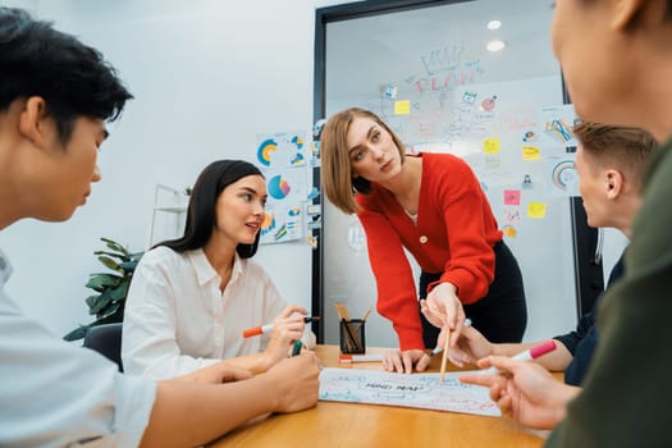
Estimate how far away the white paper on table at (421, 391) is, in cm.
89.1
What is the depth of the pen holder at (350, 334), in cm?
134.9
